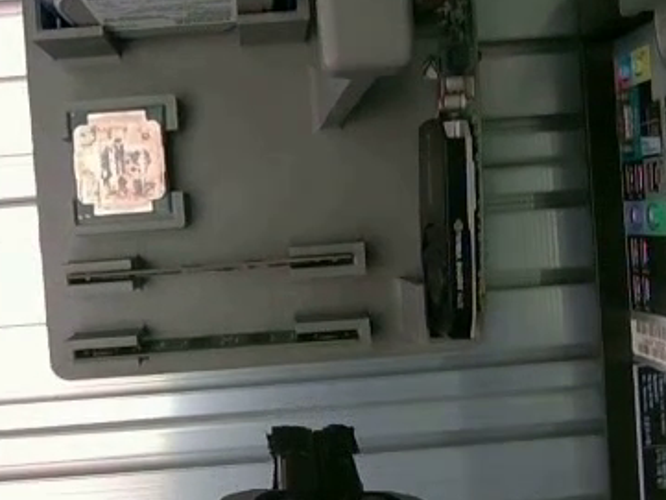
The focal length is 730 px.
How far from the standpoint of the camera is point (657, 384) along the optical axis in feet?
1.221

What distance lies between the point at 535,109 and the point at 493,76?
27mm

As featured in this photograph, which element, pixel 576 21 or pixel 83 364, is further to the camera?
pixel 576 21

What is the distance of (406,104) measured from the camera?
1.194 feet

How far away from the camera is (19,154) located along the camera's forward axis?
1.161ft

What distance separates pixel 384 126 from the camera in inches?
14.30

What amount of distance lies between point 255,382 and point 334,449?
0.748ft

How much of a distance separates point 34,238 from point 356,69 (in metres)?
0.209

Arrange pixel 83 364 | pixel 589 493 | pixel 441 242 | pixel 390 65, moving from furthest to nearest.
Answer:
pixel 589 493 → pixel 83 364 → pixel 441 242 → pixel 390 65

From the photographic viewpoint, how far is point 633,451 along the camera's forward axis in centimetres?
37.4

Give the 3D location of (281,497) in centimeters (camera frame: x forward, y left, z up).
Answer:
(11.3, 0.8, -3.8)

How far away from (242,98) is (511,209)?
147 mm

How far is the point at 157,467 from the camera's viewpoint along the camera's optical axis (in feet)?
1.198

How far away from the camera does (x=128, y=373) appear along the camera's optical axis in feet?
1.178

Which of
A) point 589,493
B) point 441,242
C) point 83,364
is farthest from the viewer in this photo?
point 589,493

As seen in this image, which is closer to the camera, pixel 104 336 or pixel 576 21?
pixel 104 336

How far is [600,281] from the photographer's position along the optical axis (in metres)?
0.369

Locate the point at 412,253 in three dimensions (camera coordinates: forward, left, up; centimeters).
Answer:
(36.6, -3.9, -0.2)

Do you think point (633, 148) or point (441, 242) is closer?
point (441, 242)

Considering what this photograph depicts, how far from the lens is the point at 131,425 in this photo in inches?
14.31

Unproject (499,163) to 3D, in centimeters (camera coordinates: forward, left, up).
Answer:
(37.5, -8.3, 4.4)

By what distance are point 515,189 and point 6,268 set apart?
10.30 inches
